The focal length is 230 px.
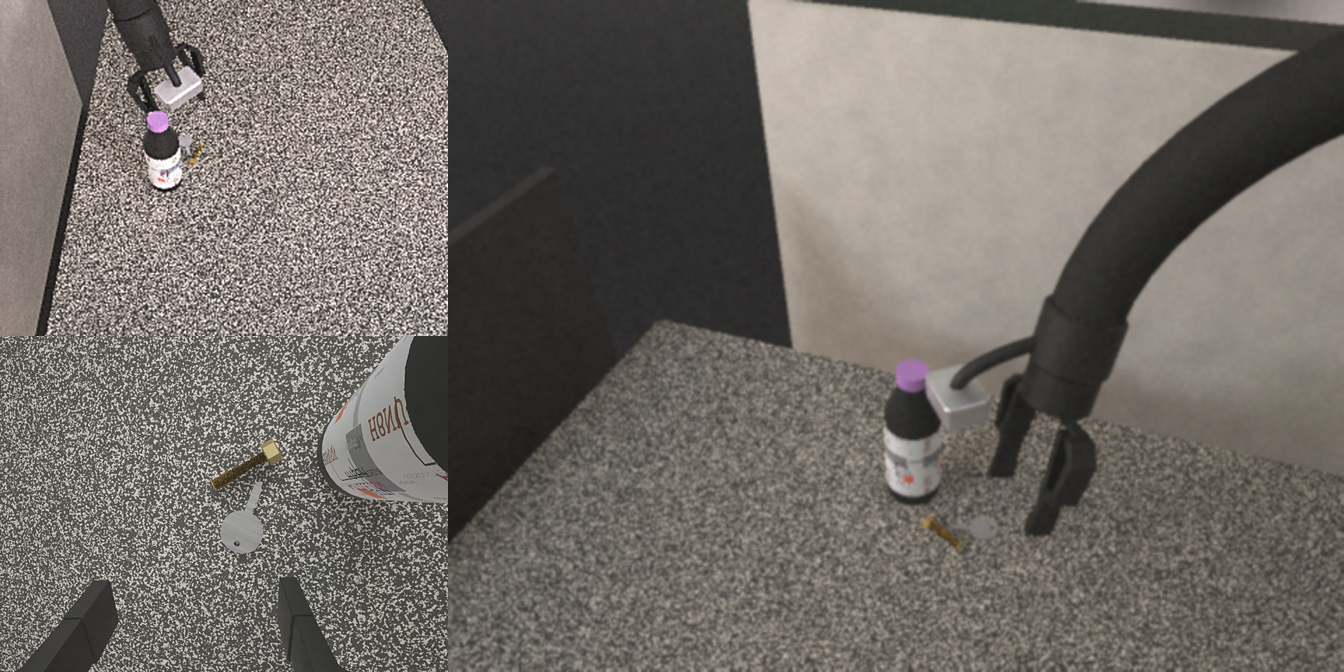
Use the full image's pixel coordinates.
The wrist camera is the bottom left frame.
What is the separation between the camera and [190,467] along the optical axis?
160 mm

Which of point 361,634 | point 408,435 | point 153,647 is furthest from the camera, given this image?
point 153,647

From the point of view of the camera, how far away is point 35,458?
0.184m

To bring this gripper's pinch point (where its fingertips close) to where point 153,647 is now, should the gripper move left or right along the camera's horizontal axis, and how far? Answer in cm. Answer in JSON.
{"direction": "left", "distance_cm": 3.8}

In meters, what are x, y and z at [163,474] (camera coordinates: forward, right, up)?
(0.164, -0.043, 0.020)

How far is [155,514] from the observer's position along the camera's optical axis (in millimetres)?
167

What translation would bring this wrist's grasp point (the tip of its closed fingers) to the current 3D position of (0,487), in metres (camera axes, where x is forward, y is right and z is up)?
(0.081, -0.170, 0.059)

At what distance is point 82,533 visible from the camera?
0.179 metres

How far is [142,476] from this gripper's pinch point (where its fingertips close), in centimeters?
9.7

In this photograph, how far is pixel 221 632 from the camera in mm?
161

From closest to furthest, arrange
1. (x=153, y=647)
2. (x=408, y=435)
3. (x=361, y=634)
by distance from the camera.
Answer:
(x=408, y=435), (x=361, y=634), (x=153, y=647)

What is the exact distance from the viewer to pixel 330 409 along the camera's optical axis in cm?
14.2

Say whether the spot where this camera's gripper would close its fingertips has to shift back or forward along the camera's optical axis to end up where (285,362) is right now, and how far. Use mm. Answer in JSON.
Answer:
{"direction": "forward", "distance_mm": 35}

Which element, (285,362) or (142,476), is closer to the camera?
(285,362)

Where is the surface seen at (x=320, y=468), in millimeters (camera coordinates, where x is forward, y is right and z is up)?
(143, 59, 22)

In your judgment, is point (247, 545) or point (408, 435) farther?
point (247, 545)

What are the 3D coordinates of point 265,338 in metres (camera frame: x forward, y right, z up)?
(0.148, 0.026, 0.105)

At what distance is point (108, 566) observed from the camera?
0.576 feet

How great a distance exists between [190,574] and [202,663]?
6.4cm

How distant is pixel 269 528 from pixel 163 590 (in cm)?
8.8

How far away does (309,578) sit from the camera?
0.149 m

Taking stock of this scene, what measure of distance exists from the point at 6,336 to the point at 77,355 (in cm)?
6.7

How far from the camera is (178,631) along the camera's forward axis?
167 millimetres

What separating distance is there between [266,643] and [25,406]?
0.252 m

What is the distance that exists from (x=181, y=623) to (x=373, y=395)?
6.69 inches

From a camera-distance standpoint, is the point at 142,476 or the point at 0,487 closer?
the point at 142,476

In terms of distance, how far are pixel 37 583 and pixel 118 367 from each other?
17.9cm
